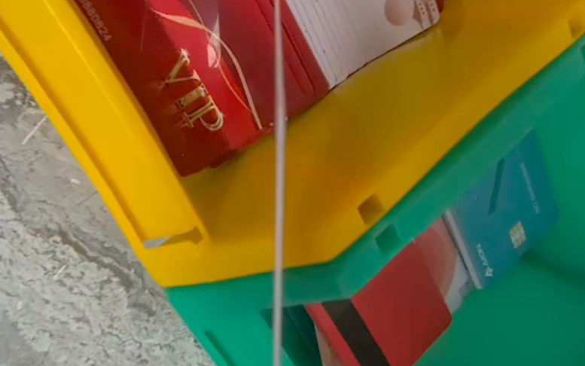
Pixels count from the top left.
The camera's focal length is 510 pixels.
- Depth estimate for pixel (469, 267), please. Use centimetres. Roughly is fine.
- roughly 24 centimetres
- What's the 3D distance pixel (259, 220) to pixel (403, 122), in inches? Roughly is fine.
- roughly 2 inches
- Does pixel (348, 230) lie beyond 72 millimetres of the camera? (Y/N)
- Y
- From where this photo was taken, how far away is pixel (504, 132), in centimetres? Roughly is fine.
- roughly 15 centimetres
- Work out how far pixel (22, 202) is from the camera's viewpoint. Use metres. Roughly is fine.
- roughly 0.17 metres
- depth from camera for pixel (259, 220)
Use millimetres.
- roughly 145 millimetres
